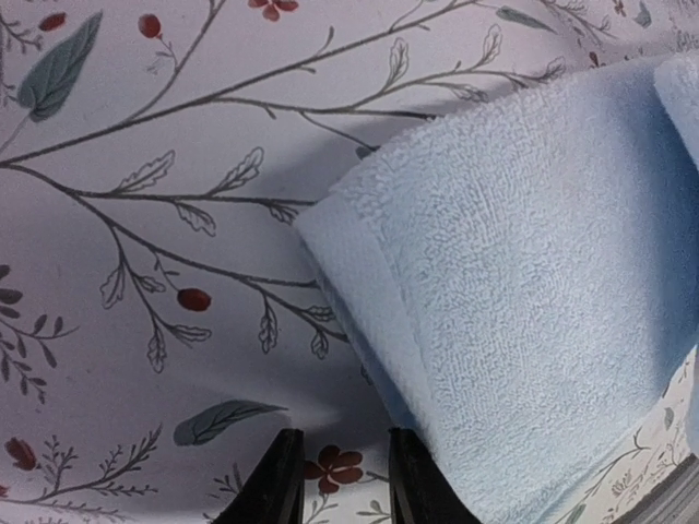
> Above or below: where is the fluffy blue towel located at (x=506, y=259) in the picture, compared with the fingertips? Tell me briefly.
The fluffy blue towel located at (x=506, y=259) appears above the fingertips in the picture.
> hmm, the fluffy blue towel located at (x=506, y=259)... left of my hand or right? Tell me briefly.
Hmm, right.
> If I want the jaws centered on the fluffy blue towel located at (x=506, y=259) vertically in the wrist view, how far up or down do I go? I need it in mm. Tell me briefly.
43 millimeters up.
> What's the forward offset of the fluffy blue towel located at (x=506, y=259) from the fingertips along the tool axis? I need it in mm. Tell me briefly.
28 millimeters ahead.
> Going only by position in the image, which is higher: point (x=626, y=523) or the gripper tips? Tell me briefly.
In the image, the gripper tips appear higher than point (x=626, y=523).
